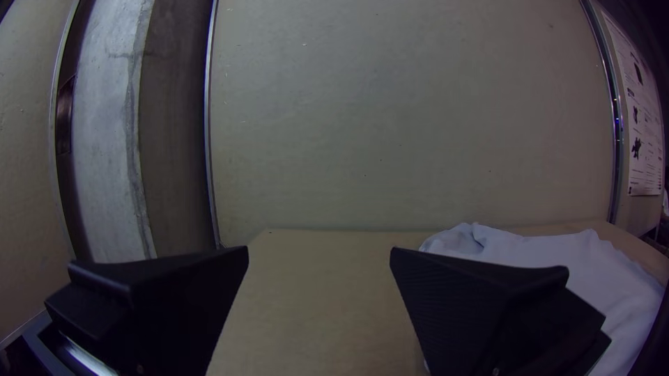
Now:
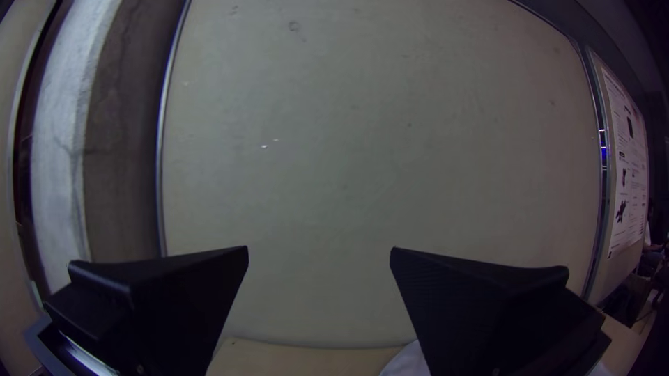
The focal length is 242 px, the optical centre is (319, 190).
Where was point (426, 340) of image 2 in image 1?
on the gripper
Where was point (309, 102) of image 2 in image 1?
[339, 9]
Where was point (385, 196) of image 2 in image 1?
[408, 74]
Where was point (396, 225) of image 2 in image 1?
[421, 98]
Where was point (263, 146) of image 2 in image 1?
[305, 40]
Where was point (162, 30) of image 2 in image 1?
out of view
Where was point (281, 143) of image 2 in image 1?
[319, 36]
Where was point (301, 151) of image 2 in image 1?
[336, 41]
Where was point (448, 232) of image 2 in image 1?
[467, 110]
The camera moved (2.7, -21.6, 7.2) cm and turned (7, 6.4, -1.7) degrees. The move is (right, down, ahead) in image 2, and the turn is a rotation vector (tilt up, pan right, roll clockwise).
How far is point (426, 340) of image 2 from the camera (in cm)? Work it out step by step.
In image 1: it moves with the camera, so can't triangulate
Estimated depth ≈ 7.0 cm
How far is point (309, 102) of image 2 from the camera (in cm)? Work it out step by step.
In image 1: (339, 9)
Lens distortion: too large to triangulate
Estimated depth ≈ 45.4 cm
